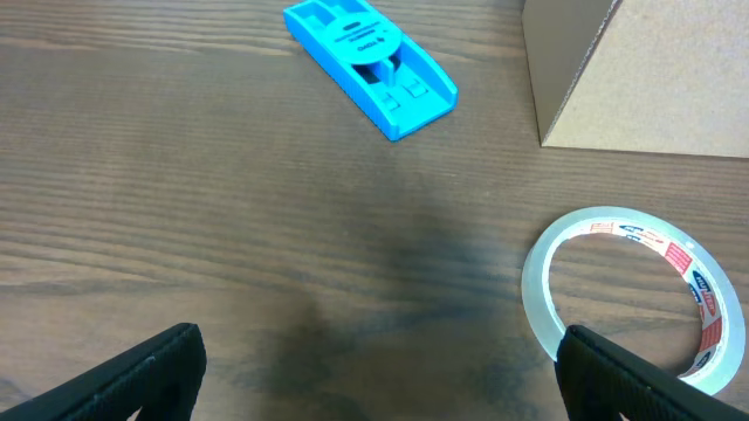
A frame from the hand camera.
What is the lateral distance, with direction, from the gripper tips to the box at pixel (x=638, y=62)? Right: 120 mm
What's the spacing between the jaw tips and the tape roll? ~158 mm
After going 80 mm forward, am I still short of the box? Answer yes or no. Yes
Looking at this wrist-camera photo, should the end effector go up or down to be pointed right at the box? Up
